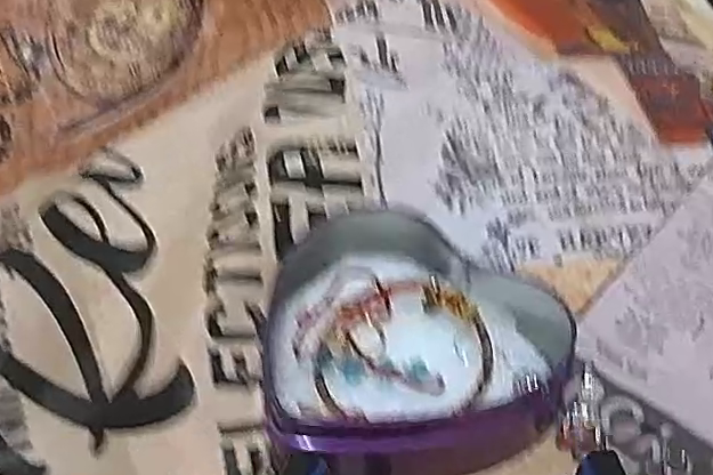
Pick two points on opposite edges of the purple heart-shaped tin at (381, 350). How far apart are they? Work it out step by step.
Actual span ≈ 9.8 cm
Endpoints: (270, 288), (540, 439)
Span in the image = √((540 − 270)² + (439 − 288)²) = 309 px
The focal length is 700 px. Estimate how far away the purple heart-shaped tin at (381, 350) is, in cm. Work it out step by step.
Distance = focal length × actual span ÷ span in the image = 700 × 9.8 ÷ 309 = 22.2 cm
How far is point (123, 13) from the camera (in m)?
0.471
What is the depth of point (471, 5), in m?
0.555
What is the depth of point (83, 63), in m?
0.450
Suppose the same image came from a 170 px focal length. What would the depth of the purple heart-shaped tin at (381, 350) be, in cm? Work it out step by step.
Distance = focal length × actual span ÷ span in the image = 170 × 9.8 ÷ 309 = 5.4 cm
